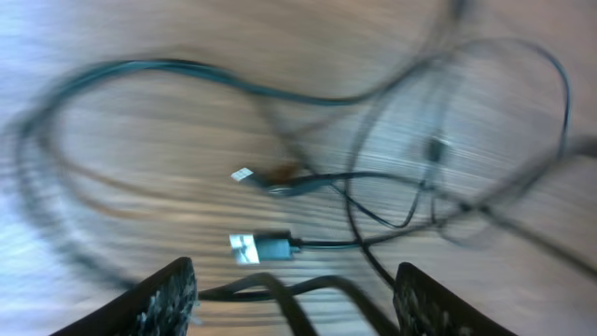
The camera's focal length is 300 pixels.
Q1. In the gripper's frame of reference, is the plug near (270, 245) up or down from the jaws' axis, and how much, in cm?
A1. down 8.2 centimeters

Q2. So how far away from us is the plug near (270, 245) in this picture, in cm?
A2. 23.0 centimeters

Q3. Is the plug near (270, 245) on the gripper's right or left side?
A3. left

